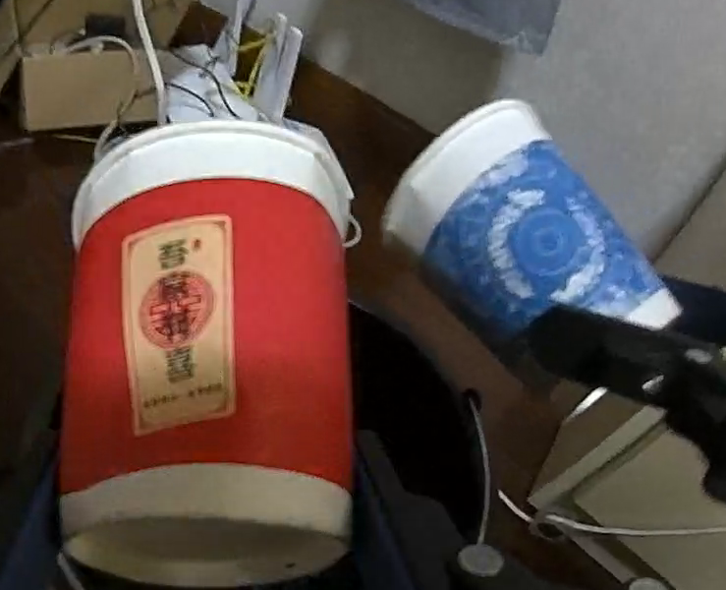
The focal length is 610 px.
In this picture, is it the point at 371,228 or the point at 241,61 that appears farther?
the point at 241,61

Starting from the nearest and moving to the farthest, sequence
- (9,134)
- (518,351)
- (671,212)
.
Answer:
(518,351) → (9,134) → (671,212)

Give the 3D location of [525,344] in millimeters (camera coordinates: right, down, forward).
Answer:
(48, 14, 171)

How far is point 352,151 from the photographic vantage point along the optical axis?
2.889ft

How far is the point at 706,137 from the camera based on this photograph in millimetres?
654

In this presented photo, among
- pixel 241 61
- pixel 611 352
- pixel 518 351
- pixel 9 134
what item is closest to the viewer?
pixel 611 352

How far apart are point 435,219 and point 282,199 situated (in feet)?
0.256

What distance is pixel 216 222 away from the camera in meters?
0.105

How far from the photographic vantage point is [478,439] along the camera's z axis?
32.0 centimetres

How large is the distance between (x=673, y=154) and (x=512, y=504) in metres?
0.467

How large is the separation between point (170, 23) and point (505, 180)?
2.313ft

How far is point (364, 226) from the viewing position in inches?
30.99

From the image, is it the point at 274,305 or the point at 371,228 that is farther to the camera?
the point at 371,228

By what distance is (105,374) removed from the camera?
9.3cm

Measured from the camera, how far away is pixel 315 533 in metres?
0.089

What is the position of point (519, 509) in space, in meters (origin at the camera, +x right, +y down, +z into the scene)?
(0.174, 0.220, 0.595)

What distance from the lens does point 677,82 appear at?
640 millimetres

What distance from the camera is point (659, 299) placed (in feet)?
0.524

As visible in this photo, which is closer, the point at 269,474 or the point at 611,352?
the point at 269,474

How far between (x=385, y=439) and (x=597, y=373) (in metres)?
0.267

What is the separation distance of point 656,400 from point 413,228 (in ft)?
0.297

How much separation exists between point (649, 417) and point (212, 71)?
29.64 inches

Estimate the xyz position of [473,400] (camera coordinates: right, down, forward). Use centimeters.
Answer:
(6.3, 5.8, 33.2)
